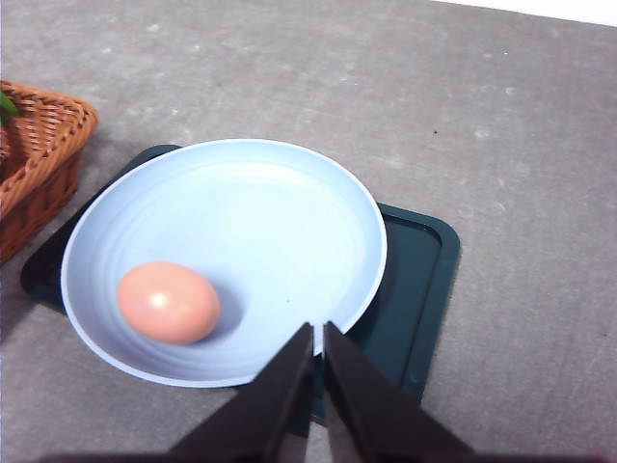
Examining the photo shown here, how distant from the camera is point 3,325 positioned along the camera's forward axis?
0.27m

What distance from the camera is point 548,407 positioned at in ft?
0.78

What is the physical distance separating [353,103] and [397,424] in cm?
38.8

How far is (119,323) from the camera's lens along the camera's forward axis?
0.25 meters

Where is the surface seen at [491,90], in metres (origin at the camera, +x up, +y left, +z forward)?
(0.140, -0.174, 0.439)

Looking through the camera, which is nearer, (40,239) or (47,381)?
(47,381)

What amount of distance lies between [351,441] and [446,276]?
0.734 feet

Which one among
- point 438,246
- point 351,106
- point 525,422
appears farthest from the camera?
point 351,106

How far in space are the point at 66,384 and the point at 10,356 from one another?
0.141 ft

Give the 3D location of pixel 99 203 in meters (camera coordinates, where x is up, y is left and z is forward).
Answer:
(0.018, 0.144, 0.291)

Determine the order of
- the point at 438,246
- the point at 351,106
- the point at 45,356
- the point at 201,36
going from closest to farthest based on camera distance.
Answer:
the point at 45,356 < the point at 438,246 < the point at 351,106 < the point at 201,36

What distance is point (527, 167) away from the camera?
0.36 m

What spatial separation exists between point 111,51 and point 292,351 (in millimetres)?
511

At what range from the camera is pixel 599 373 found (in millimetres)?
249

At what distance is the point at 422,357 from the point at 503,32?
439 millimetres

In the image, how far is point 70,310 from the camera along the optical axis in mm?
237

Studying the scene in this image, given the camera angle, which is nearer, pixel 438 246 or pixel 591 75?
pixel 438 246

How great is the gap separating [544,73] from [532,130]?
0.11 metres

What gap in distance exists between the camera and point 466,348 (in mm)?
260

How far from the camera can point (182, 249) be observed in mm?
299

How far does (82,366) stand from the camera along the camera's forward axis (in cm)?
25.4

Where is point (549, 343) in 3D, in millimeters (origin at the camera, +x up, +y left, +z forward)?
(-67, -138, 261)

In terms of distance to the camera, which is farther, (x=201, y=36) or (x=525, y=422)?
(x=201, y=36)
